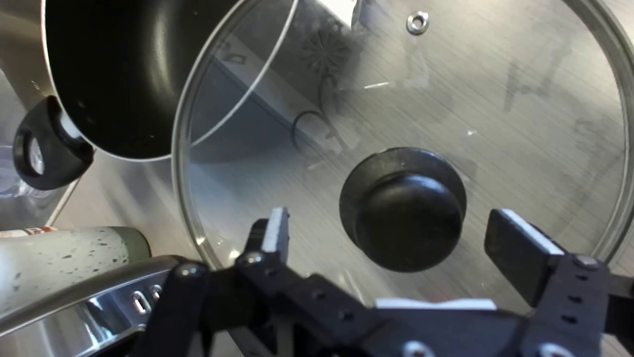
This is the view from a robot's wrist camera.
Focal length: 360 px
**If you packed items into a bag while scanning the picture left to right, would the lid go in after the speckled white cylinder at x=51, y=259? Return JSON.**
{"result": "yes"}

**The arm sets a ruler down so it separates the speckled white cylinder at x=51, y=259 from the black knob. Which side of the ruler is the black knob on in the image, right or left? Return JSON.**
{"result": "right"}

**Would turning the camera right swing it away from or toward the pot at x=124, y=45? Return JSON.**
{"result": "away from"}

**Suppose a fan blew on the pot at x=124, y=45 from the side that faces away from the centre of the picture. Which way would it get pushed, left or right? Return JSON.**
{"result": "right"}

